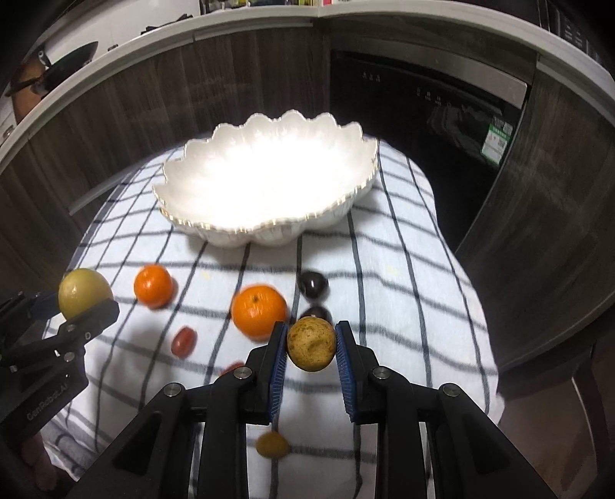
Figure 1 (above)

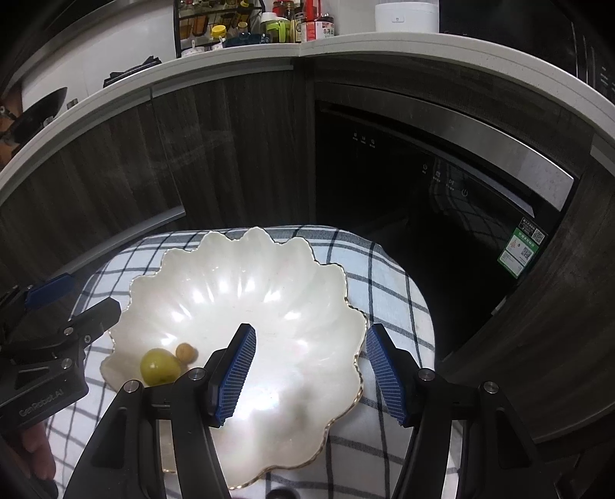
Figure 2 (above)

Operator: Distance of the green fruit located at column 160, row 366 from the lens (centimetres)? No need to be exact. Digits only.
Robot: 19
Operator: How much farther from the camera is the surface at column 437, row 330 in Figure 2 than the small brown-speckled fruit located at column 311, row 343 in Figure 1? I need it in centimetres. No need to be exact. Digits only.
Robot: 36
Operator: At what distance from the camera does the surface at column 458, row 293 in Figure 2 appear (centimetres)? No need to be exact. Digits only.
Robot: 38
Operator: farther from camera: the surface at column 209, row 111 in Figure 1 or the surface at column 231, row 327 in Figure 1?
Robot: surface at column 209, row 111 in Figure 1
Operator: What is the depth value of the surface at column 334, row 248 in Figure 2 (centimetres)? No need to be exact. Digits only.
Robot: 36
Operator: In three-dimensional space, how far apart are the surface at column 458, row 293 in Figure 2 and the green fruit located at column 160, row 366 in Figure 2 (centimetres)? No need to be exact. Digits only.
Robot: 47
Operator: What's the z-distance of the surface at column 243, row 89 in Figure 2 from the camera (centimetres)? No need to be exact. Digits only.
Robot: 44
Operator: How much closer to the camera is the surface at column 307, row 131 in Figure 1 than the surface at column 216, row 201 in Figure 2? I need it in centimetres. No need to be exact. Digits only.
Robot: 28
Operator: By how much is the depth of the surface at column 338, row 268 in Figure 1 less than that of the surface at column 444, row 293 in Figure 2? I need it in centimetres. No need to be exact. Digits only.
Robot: 18
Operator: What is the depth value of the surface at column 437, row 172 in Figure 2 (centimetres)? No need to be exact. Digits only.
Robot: 32
